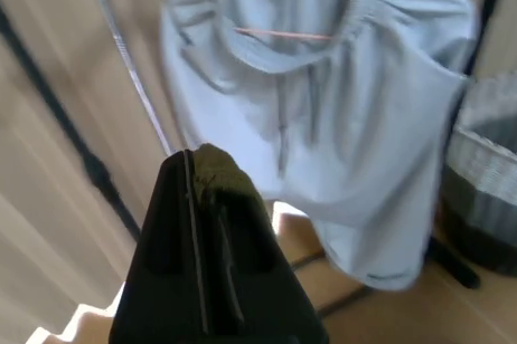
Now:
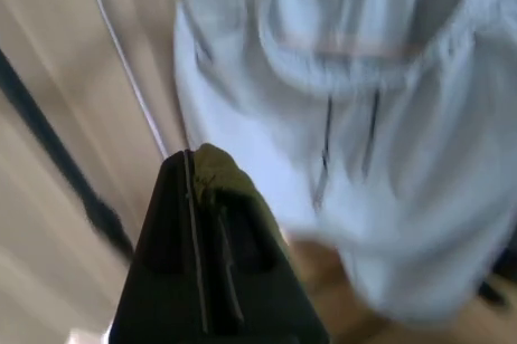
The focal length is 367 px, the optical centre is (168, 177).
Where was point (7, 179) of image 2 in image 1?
[24, 147]
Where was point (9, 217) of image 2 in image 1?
[26, 181]
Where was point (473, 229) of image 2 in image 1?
[403, 189]
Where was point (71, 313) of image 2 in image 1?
[78, 275]
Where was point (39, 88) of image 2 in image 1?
[52, 71]
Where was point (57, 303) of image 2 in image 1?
[66, 264]
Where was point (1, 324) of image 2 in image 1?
[17, 280]
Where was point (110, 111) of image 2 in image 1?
[110, 91]
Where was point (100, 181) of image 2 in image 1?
[102, 153]
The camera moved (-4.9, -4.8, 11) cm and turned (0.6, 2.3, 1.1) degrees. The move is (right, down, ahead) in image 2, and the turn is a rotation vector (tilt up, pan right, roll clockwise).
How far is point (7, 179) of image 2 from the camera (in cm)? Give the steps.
Same point in image 1: (24, 147)
Lens distortion: small
Corrected for the turn = (24, 147) rotated by (-0.6, -2.3, -1.1) degrees = (6, 153)
Shift in y = 153 - 179 = -26 px
Pixels from centre = 153 - 177 = -24 px
Depth = (focal length × move down - pixels from centre × move ahead) / shift = (367 × (-4.8) - (-24) × 11) / (-26) = (-1761.6 - (-264)) / (-26) = -1497.6 / (-26) = 57.6 cm
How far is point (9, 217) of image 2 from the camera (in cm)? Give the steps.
Same point in image 1: (26, 181)
Lens distortion: small
Corrected for the turn = (26, 181) rotated by (-0.6, -2.3, -1.1) degrees = (9, 188)
Shift in y = 188 - 217 = -29 px
Pixels from centre = 188 - 177 = 11 px
Depth = (focal length × move down - pixels from centre × move ahead) / shift = (367 × (-4.8) - 11 × 11) / (-29) = (-1761.6 - 121) / (-29) = -1882.6 / (-29) = 64.9 cm
